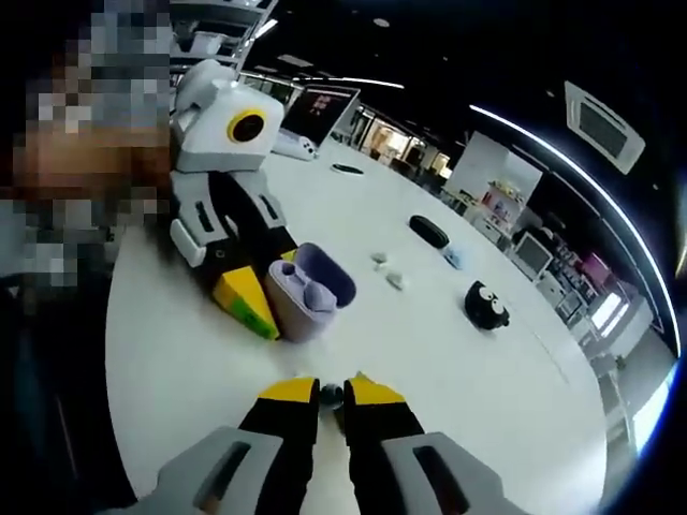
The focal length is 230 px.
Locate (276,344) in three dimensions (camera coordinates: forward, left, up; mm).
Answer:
(135, 37, -47)

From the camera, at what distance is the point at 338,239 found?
0.886 ft

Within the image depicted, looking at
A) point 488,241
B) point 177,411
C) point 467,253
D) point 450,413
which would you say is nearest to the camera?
point 177,411

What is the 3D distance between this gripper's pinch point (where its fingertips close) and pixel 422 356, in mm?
78

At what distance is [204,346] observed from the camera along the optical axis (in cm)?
11.2

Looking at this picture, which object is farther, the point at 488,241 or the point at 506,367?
the point at 488,241

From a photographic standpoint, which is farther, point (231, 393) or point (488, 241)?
point (488, 241)

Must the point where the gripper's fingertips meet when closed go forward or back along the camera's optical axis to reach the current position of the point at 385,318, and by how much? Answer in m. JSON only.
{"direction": "forward", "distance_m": 0.066}

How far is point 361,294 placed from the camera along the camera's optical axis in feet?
0.676

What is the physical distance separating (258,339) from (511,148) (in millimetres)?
5251

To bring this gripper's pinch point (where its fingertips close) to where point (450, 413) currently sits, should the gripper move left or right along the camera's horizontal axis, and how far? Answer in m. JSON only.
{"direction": "right", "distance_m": 0.077}

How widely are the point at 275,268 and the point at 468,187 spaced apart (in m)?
4.939

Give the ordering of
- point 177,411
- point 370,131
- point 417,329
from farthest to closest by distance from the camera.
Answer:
point 370,131 > point 417,329 > point 177,411

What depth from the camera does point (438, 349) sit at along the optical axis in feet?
0.612

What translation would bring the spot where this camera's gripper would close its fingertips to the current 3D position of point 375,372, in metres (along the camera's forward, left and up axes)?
(0.017, -0.016, -0.016)

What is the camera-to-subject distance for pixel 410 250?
0.336 meters

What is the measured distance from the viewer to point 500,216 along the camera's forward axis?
2.712m

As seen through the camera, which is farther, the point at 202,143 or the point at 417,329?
the point at 417,329

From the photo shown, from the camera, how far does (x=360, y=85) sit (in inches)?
166.22

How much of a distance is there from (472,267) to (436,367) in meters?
0.329

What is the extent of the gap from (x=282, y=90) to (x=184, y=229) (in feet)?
21.749

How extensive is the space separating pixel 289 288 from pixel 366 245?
0.180 metres

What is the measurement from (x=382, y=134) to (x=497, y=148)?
3.024 metres

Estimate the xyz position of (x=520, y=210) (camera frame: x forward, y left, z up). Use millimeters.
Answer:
(2513, -2817, 920)

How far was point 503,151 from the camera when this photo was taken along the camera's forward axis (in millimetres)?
3069

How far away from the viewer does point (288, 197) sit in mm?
312

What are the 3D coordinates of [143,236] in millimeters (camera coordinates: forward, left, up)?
(148, 173, 31)
